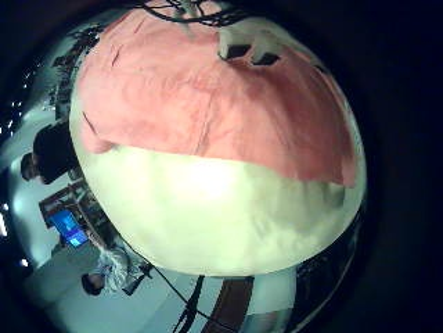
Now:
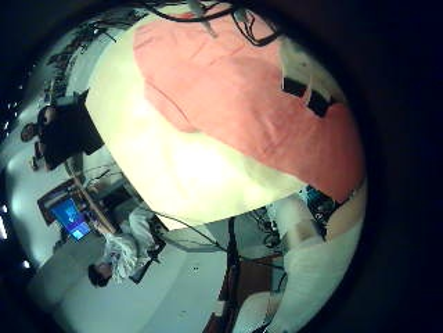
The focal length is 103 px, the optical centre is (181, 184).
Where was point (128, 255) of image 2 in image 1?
[118, 270]
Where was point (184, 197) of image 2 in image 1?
[150, 247]
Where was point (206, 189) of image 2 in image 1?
[168, 249]
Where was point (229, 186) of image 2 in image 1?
[191, 254]
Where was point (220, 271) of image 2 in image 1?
[214, 289]
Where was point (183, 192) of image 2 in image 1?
[147, 242]
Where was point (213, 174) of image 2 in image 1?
[171, 239]
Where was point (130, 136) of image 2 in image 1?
[95, 174]
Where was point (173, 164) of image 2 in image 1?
[131, 215]
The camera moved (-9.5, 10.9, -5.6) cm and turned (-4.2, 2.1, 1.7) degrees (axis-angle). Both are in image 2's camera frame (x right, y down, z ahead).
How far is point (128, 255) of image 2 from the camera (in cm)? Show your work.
Match in image 1: (118, 270)
Lens distortion: too large to triangulate
Estimated depth ≈ 82.5 cm
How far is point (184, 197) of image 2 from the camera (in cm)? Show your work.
Match in image 1: (150, 247)
Lens distortion: too large to triangulate
Estimated depth ≈ 30.3 cm
